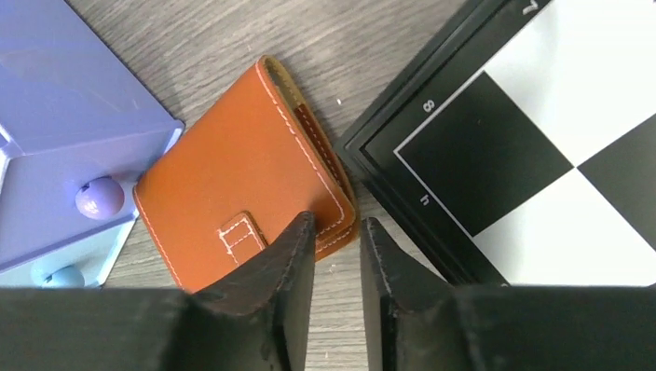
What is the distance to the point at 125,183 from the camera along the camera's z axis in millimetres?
202

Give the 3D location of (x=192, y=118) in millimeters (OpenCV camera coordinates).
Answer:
(-64, -32, 194)

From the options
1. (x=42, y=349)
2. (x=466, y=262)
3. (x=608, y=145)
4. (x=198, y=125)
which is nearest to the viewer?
(x=42, y=349)

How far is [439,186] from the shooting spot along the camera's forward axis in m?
0.12

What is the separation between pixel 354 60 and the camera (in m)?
0.15

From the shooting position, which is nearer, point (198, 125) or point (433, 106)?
point (433, 106)

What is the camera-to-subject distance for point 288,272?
92mm

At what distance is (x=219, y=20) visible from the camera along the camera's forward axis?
6.72 inches

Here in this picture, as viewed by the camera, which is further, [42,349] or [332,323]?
[332,323]

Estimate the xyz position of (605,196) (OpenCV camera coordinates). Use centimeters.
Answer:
(7.2, 0.3, 10.1)

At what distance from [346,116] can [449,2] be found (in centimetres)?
5.3

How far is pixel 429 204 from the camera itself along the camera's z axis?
12.5 cm

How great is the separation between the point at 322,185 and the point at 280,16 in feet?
0.23

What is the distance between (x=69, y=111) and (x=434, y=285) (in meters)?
0.16

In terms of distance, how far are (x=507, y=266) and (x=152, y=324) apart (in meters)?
0.11

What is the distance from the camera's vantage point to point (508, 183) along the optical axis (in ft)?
0.37

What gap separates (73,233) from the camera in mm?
202

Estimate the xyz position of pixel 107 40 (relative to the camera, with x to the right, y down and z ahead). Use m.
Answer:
(-0.112, -0.074, 0.208)

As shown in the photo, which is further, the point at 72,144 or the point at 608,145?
the point at 72,144

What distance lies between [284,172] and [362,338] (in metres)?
0.09

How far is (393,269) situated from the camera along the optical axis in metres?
0.09

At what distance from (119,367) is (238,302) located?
0.138ft

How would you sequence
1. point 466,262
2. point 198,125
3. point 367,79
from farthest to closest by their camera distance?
point 198,125
point 367,79
point 466,262
